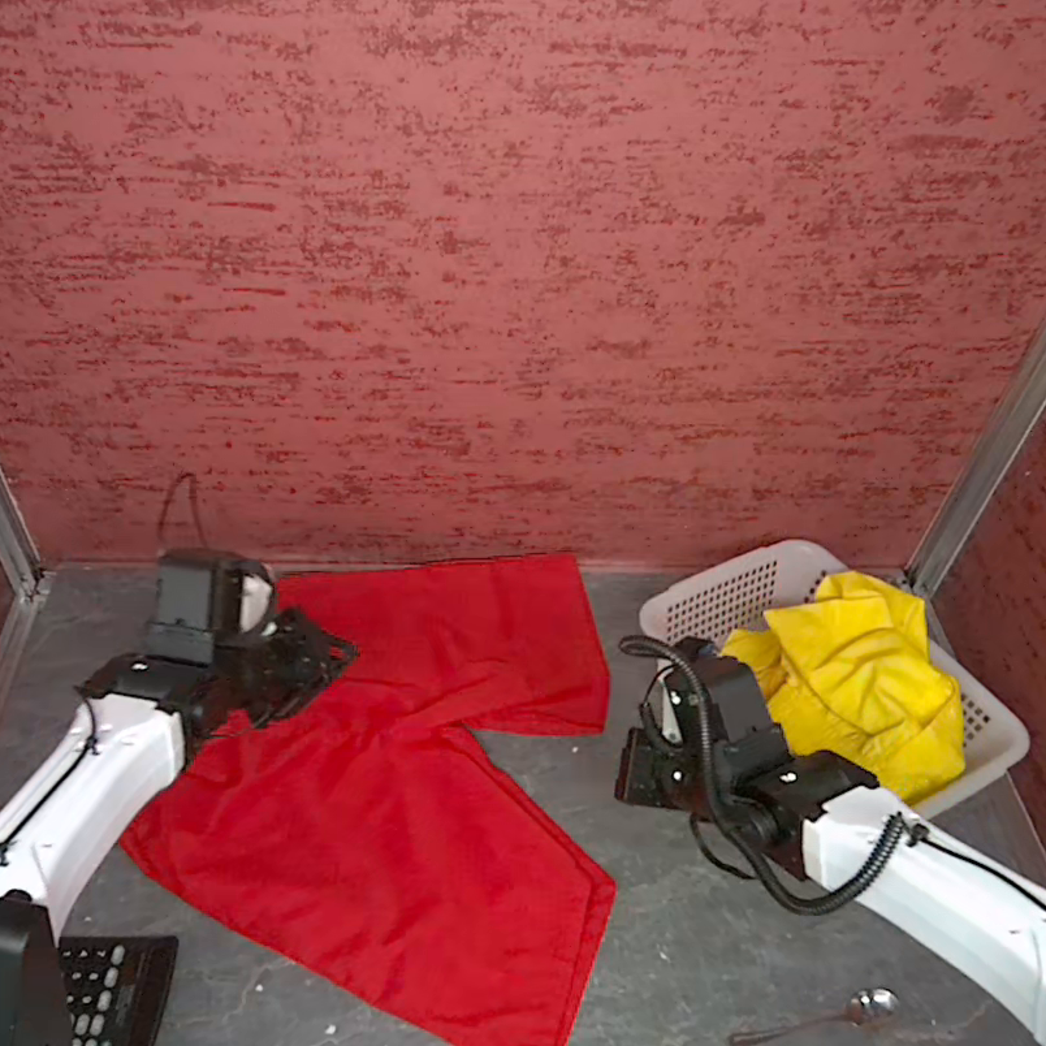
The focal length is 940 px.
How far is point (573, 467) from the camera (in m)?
1.145
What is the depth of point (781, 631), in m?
1.035
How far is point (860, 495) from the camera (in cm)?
118.5
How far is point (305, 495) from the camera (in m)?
1.183
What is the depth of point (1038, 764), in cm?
105.0
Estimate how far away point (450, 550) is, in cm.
125.8
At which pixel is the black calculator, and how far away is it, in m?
(125, 977), 0.863 m
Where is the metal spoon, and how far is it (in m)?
(878, 1002), 0.858 m
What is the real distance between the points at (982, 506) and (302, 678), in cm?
90.0
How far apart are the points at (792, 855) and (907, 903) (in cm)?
7.9
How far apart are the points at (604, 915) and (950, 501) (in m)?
0.704
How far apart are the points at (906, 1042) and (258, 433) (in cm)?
91.7
